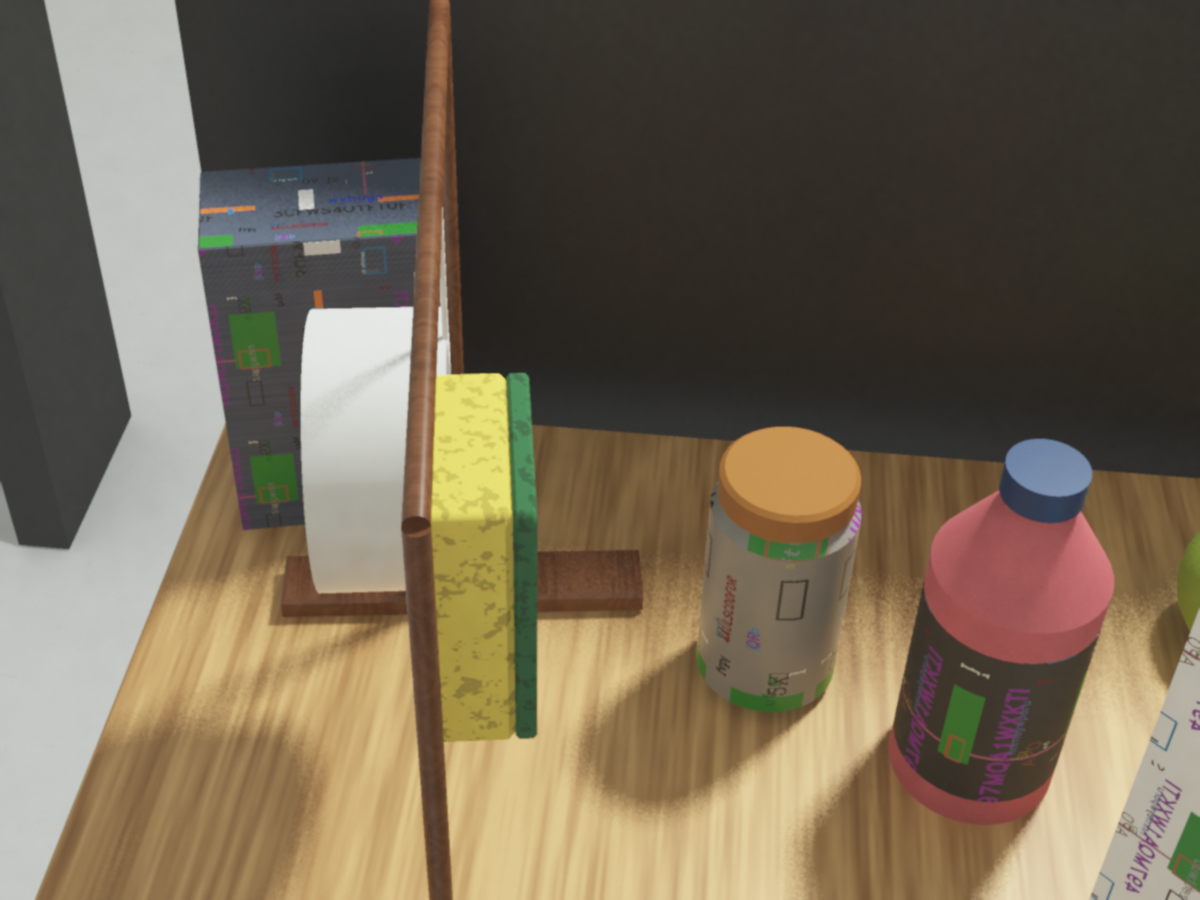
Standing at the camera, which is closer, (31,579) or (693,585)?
(693,585)

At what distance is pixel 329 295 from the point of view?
0.710 meters

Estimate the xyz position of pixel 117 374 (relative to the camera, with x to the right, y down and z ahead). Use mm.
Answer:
(-574, -90, 2012)

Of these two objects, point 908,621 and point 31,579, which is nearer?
point 908,621

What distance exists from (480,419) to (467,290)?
41.2 cm

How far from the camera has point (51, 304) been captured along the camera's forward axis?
1.790 m

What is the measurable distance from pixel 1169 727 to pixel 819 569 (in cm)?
28.9

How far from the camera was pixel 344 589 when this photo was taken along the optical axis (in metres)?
0.597

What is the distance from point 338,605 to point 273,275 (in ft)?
0.491

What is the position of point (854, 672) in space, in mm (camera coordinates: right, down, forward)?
(111, 97, 735)

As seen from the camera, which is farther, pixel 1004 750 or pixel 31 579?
pixel 31 579

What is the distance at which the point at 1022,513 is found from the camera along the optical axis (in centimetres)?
59.2

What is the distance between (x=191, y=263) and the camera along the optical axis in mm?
2322

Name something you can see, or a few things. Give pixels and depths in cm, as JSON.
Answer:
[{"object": "jar", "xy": [777, 568], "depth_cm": 65.3}]

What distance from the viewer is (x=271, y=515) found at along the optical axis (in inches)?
30.99

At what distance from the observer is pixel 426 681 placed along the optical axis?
415 mm

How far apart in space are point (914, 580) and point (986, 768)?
5.50 inches

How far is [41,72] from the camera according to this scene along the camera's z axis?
5.625 ft
